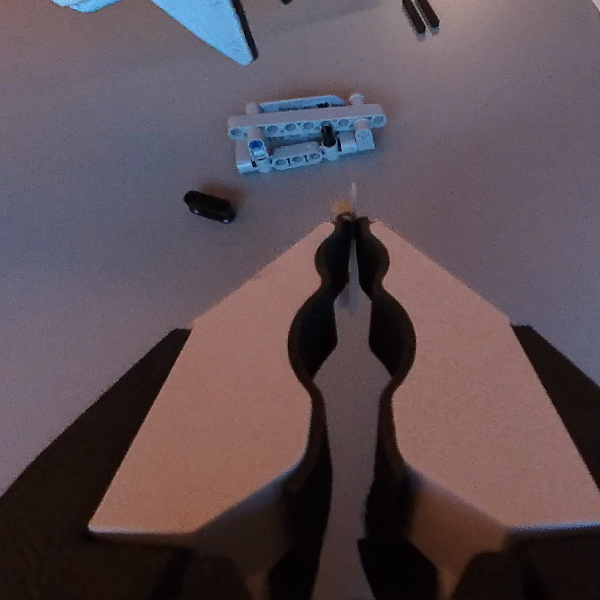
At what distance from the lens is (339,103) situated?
0.25 metres

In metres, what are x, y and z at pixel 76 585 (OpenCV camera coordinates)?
(-0.024, 0.031, 0.064)

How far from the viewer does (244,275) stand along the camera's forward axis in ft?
0.76

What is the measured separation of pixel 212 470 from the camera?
0.07 m

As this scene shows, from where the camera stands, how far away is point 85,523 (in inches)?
2.75

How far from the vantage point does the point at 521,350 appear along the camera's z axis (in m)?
0.09

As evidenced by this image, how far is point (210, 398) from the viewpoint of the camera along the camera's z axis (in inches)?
3.33

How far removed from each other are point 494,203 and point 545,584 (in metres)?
0.19

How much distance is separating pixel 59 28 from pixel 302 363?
1.118 feet

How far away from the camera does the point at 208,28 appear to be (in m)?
0.19

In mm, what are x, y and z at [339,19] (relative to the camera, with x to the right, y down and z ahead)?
(23, -160, 299)

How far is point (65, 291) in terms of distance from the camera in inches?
9.74

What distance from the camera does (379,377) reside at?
0.20 meters

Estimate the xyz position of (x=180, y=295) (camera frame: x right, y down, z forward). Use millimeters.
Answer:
(-48, -3, 234)
